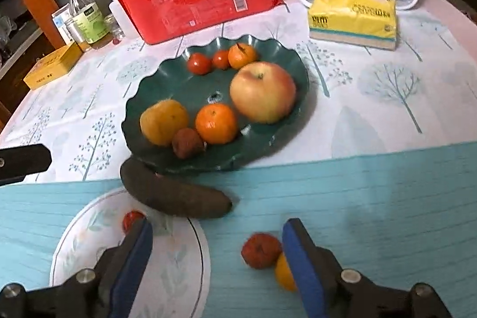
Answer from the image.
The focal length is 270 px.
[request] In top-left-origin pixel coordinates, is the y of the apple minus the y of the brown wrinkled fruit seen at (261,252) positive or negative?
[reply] Negative
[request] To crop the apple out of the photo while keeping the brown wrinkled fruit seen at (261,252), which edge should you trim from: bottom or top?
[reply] Top
